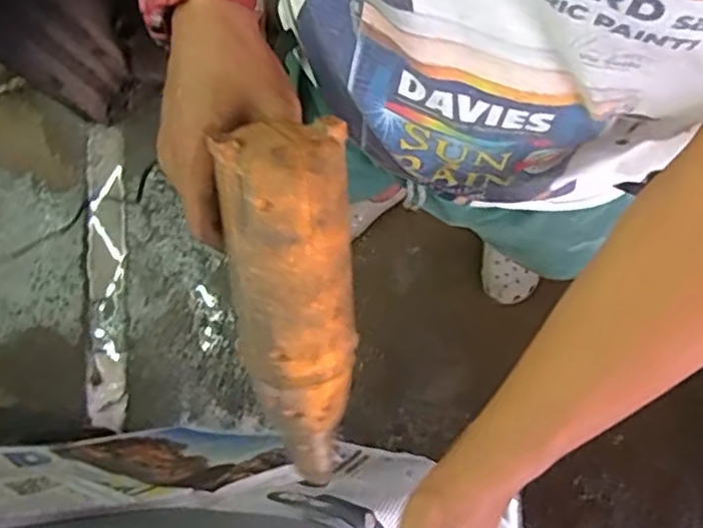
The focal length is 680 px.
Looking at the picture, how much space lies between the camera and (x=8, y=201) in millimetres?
1535

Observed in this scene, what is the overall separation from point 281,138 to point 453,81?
0.098 m

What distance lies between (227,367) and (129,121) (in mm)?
599

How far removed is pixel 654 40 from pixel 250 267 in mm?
220

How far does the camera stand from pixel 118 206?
149.6cm

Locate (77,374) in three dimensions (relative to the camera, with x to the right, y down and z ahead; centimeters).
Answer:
(-60.1, 24.3, 150.1)

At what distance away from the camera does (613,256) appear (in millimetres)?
384

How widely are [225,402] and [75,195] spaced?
0.565m

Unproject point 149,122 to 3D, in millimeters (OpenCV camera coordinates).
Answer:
(-458, -320, 1552)

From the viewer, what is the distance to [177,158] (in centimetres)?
40.1

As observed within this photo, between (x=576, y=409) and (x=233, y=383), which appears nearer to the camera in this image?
(x=576, y=409)

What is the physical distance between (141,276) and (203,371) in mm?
249

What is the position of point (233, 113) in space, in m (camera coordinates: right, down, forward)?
(-0.069, -0.088, 0.400)

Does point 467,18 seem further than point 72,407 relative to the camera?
No

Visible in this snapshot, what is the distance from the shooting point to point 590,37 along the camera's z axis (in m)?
0.291

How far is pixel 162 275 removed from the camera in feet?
4.874

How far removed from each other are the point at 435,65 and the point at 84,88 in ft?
4.039

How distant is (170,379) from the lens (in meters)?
1.461

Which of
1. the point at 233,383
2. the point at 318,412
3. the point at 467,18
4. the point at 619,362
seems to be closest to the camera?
the point at 467,18

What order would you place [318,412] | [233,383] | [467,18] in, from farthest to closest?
[233,383] → [318,412] → [467,18]

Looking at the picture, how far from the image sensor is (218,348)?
146.4 cm

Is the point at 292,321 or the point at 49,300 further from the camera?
the point at 49,300

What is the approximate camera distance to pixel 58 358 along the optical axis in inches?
59.22
